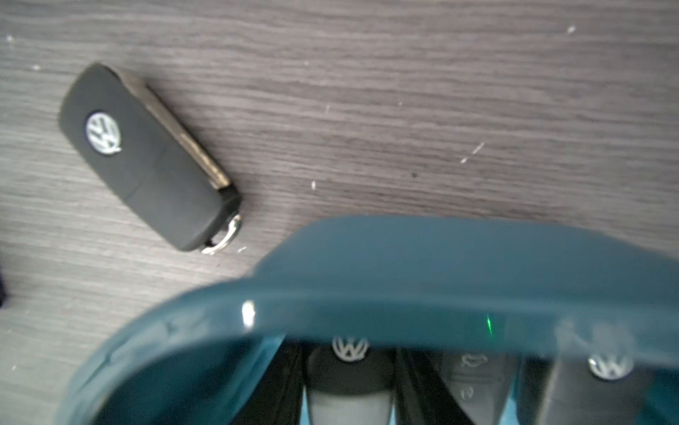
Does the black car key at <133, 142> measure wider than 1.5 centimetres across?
Yes.
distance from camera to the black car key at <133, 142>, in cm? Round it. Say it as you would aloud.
Eight centimetres.
